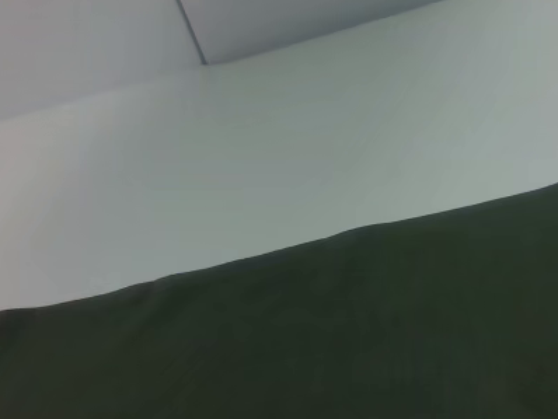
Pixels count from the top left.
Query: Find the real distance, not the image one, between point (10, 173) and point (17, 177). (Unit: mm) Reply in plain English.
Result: Approximately 22 mm.
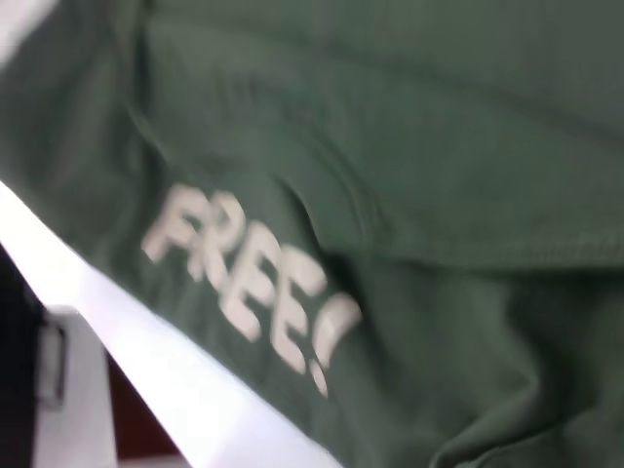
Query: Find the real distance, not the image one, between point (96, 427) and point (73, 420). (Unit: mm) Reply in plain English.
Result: Approximately 32 mm.
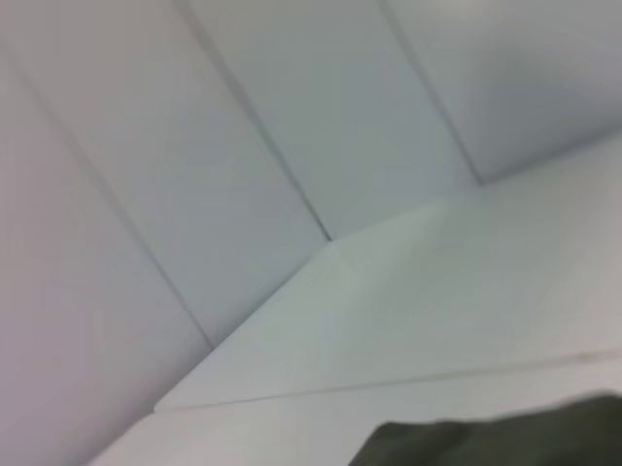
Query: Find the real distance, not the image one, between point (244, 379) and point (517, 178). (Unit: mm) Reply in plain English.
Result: Approximately 588 mm.
